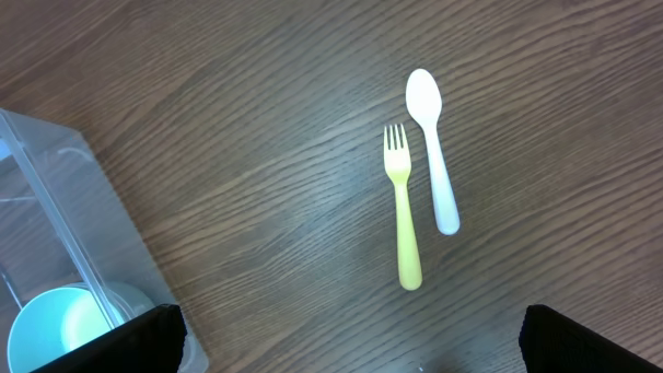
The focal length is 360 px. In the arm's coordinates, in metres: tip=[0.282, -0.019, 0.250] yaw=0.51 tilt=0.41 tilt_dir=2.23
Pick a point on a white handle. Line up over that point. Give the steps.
White handle: pixel (443, 196)
Spot straight below the gripper: (365, 225)
Gap right in the image ≈ 0.076 m
Gap up in the image ≈ 0.030 m
Image right, in the arm's axes = (cos(yaw), sin(yaw)) = (cos(0.51), sin(0.51)) = (0.873, 0.488)
Image up, in the arm's axes = (-sin(yaw), cos(yaw)) = (-0.488, 0.873)
Move = gap right × image right + gap up × image up = 0.076 × (0.873, 0.488) + 0.030 × (-0.488, 0.873) = (0.052, 0.063) m
Goal = tip + move = (0.282, -0.019) + (0.052, 0.063) = (0.334, 0.044) m
Length of the move = √(0.052² + 0.063²) = 0.082 m
Lined up to begin with (within 0.02 m)? 0.082 ≥ 0.02, so no
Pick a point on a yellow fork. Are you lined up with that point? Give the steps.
Yellow fork: pixel (397, 156)
Spot straight below the gripper: (365, 225)
Gap right in the image ≈ 0.032 m
Gap up in the image ≈ 0.068 m
Image right, in the arm's axes = (cos(yaw), sin(yaw)) = (cos(0.51), sin(0.51)) = (0.873, 0.488)
Image up, in the arm's axes = (-sin(yaw), cos(yaw)) = (-0.488, 0.873)
Move = gap right × image right + gap up × image up = 0.032 × (0.873, 0.488) + 0.068 × (-0.488, 0.873) = (-0.005, 0.075) m
Goal = tip + move = (0.282, -0.019) + (-0.005, 0.075) = (0.277, 0.056) m
Length of the move = √((-0.005)² + 0.075²) = 0.075 m
Lined up (within 0.02 m)? 0.075 ≥ 0.02, so no
